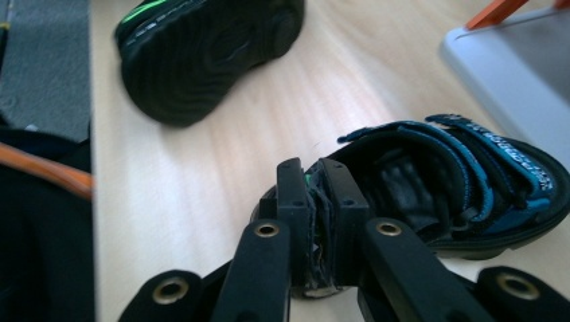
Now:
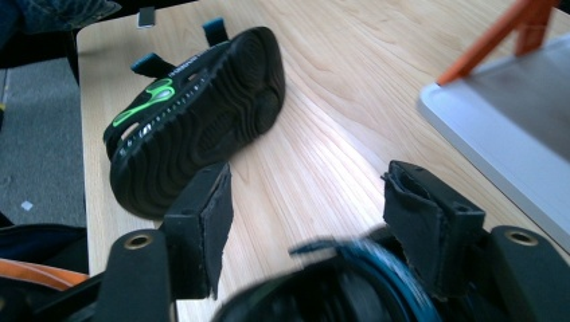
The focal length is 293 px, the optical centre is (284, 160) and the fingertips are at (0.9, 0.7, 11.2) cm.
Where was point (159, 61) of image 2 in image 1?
out of view
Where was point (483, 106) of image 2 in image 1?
[508, 55]
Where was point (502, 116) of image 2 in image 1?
[526, 66]
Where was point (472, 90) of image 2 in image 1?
[500, 38]
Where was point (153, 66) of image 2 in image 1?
out of view
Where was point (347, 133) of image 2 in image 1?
[364, 67]
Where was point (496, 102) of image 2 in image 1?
[523, 53]
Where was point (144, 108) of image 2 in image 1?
[157, 4]
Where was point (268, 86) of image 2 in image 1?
[287, 3]
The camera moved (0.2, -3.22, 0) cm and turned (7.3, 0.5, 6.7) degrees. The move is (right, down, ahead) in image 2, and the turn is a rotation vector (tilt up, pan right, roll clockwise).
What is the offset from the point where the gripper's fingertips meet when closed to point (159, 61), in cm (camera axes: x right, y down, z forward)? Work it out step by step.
In image 1: out of view, so can't triangulate
Depth ≈ 20.7 cm
Right of the camera = (x − centre x) × depth / focal length = (159 − 284) × 20.7 / 293 = -8.8 cm
Down from the camera = (y − centre y) × depth / focal length = (61 − 160) × 20.7 / 293 = -7.0 cm
Offset = (right, down, depth) − fingertips = (-8.8, -7.0, 20.7) − (0.9, 0.7, 11.2) = (-9.7, -7.7, 9.5) cm
Would the fingertips close on that exact spot? no
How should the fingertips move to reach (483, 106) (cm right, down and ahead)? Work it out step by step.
In image 1: (508, 55)
Lens distortion: small
Without the rotation = (508, 55) rotated by (-7.3, -0.5, -6.7) degrees = (484, 72)
Shift in y = 72 − 106 = -34 px
Pixels from centre = 72 − 160 = -88 px
Depth = (focal length × move down − pixels from centre × move ahead) / shift = (293 × (-3.22) − (-88) × 0) / (-34) = (-943.46 − 0) / (-34) = -943.46 / (-34) = 27.7 cm
Right of the camera ≈ 19.0 cm
Down from the camera ≈ -5.2 cm
Offset = (right, down, depth) − fingertips = (19.0, -5.2, 27.7) − (0.9, 0.7, 11.2) = (18.1, -5.9, 16.5) cm
Would the fingertips close on that exact spot? no
